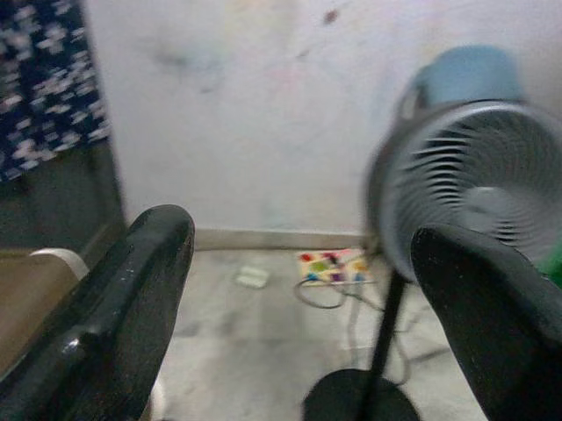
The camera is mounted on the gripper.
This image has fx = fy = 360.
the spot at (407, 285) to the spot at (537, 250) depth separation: 162 millimeters
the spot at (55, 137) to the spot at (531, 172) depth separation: 410 millimeters
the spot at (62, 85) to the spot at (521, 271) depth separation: 793 millimeters
